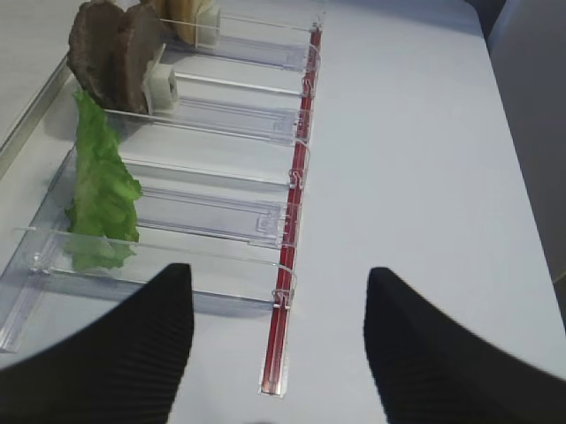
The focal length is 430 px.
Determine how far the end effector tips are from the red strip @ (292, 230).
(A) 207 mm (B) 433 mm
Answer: A
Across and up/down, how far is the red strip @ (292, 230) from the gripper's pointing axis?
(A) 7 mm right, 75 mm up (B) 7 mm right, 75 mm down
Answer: B
